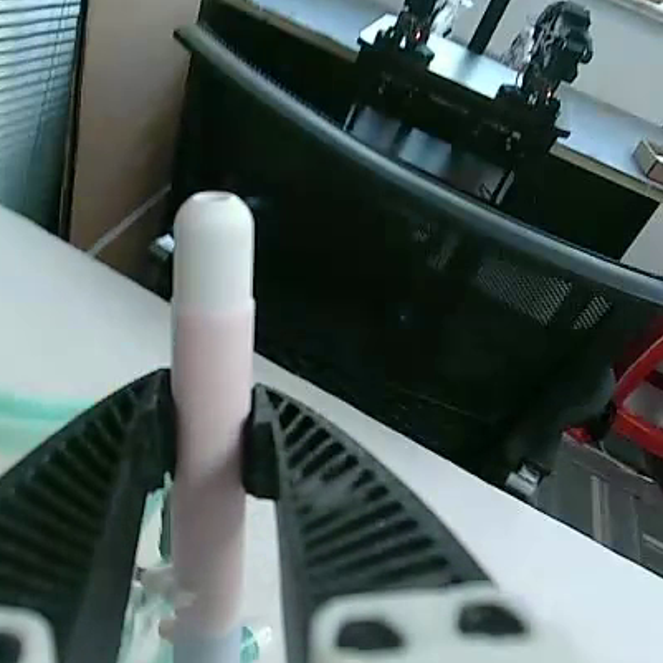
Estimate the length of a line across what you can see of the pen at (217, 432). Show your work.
Actual span ≈ 1.2 cm
Opposite edges: (175, 432), (243, 432)
Apparent span = 243 - 175 = 68 px
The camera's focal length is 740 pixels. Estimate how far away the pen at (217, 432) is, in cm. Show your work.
Depth = focal length × actual span / apparent span = 740 × 1.2 / 68 = 13.1 cm
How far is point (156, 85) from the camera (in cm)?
153.6
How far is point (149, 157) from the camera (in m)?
1.66
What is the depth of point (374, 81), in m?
1.37
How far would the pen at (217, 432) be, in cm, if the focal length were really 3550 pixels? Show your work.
Depth = focal length × actual span / apparent span = 3550 × 1.2 / 68 = 62.6 cm
